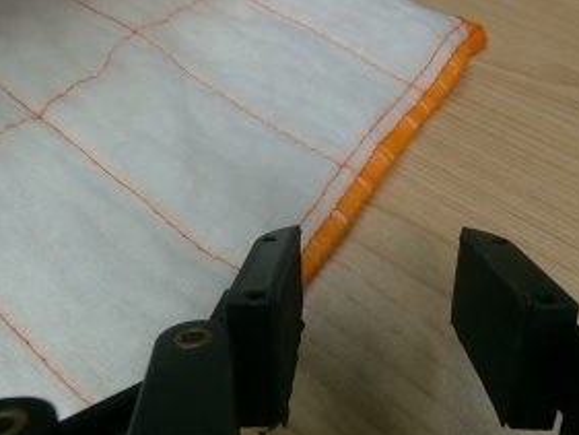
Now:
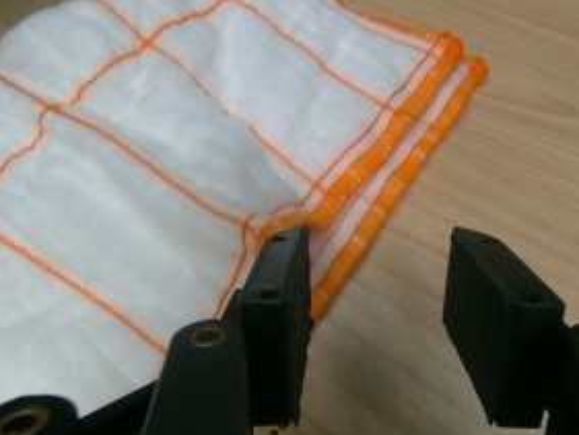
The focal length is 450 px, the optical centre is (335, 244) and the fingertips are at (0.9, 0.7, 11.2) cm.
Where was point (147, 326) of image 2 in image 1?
[120, 321]
